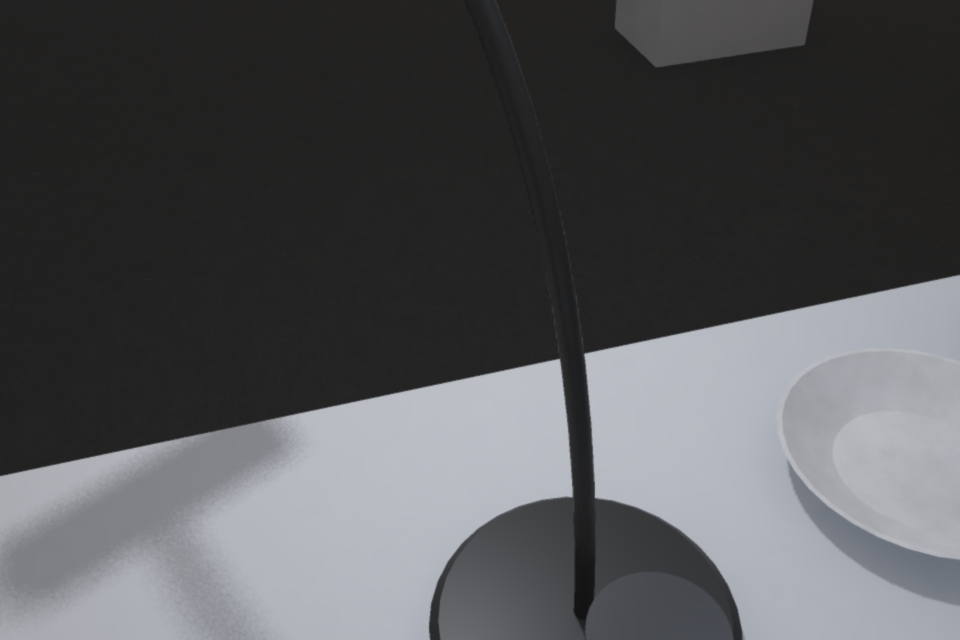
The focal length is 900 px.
<question>Who is nearer to the camera, point (x=677, y=373) or point (x=380, y=177)?</question>
<answer>Point (x=677, y=373).</answer>
<question>Please report the distance between the lens and point (x=702, y=267).</question>
<answer>1.79 m.</answer>
<question>Quick one: point (x=819, y=57) or point (x=858, y=228), which is farther out from the camera?</question>
<answer>Point (x=819, y=57).</answer>
